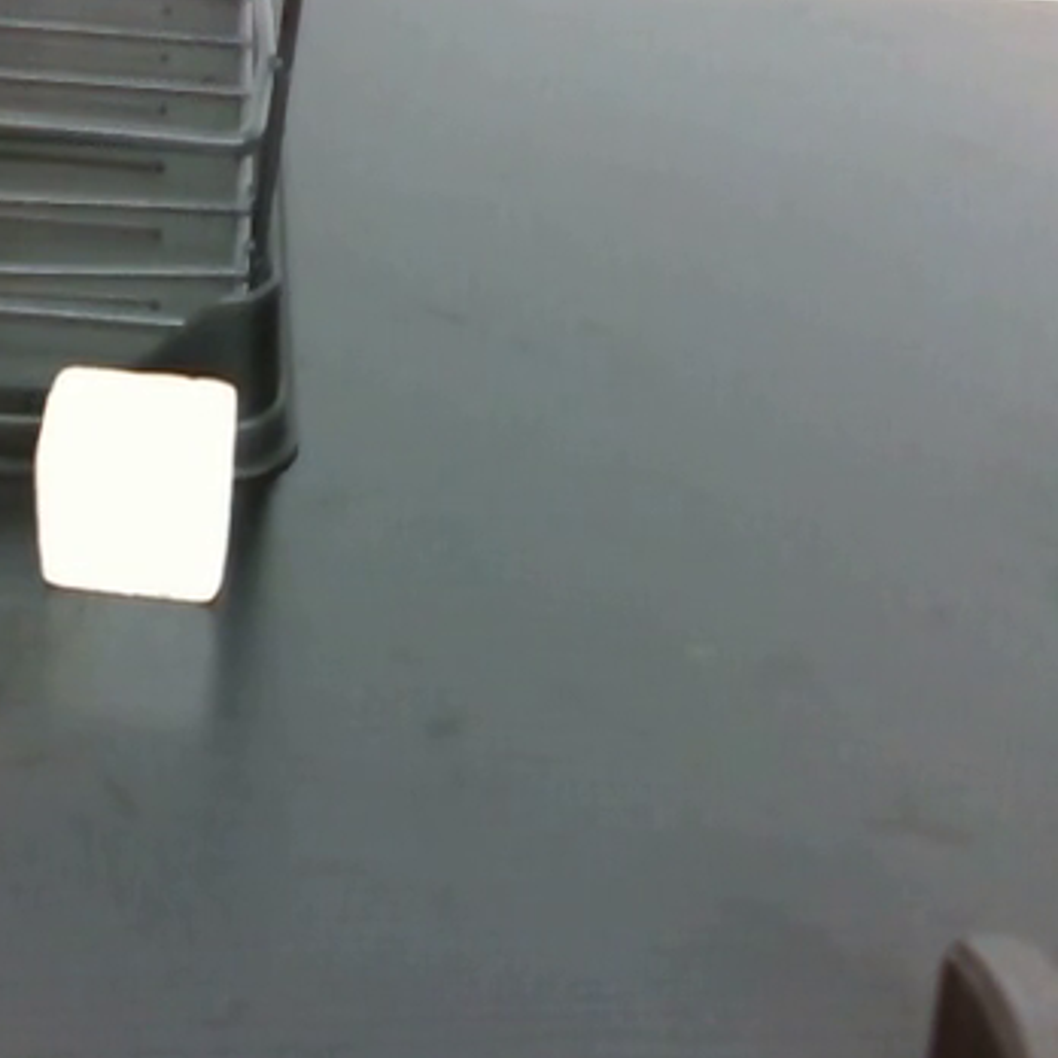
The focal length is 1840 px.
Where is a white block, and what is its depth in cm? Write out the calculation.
Location: (135, 448)
Edges: (125, 593), (143, 375)
Size in pixels = sqrt((143 - 125)**2 + (593 - 375)**2) = 219 px
Real size ~ 4.2 cm
Distance from the camera = focal length * real size / size in pixels = 1840 * 4.2 / 219 = 35.3 cm
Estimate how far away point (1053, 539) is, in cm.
40.1
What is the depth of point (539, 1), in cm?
57.4
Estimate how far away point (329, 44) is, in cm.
53.7
